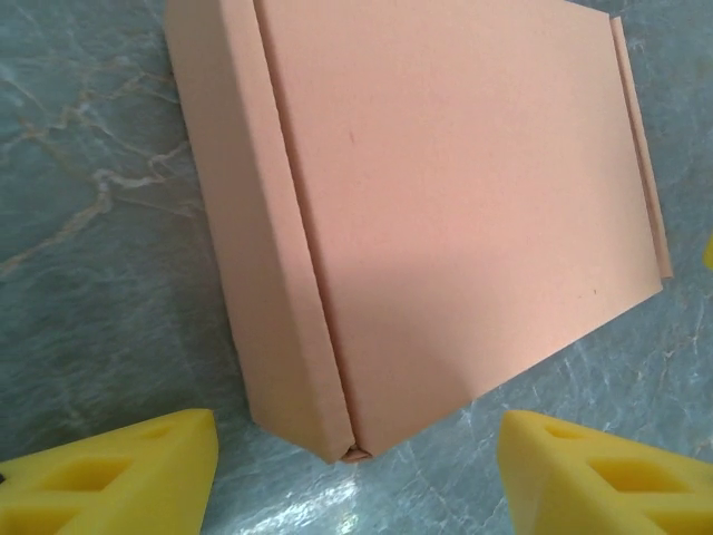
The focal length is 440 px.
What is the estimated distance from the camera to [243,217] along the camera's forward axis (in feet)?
0.285

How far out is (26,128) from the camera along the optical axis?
0.293 feet

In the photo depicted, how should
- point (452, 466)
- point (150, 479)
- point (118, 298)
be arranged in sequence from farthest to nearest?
point (452, 466) > point (118, 298) > point (150, 479)

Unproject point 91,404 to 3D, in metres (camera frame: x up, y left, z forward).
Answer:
(-0.028, 0.054, 0.091)

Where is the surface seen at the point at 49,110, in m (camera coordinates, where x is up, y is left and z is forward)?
(0.033, 0.064, 0.092)

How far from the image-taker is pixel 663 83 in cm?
29.1

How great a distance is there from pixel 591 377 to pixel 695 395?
0.125 m

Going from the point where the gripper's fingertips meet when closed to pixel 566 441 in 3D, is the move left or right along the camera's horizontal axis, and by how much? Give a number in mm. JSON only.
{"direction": "right", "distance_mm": 36}

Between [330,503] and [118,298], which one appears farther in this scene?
[330,503]

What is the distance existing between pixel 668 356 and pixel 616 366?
0.064 meters

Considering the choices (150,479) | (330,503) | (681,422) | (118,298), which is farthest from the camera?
(681,422)

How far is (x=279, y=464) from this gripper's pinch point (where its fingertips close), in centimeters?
3.2

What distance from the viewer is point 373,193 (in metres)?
0.086

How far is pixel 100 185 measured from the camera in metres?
0.096

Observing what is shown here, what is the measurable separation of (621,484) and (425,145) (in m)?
0.073

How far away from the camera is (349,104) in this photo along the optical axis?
0.086 m

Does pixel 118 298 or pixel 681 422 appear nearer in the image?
pixel 118 298

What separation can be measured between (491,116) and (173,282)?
0.289ft

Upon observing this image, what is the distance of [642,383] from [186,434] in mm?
242

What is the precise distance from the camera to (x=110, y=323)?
95 millimetres

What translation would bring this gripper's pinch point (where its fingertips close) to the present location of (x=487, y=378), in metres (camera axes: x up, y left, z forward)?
(0.010, -0.030, 0.005)

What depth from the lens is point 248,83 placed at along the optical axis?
0.077 metres

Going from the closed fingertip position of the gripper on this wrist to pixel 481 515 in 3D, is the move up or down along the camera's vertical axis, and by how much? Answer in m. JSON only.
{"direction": "down", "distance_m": 0.053}

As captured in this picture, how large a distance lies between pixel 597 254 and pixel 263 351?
0.104m

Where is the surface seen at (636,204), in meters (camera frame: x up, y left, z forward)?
(0.023, -0.101, 0.153)

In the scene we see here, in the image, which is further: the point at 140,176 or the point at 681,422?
the point at 681,422

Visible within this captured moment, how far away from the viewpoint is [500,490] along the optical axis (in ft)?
0.526
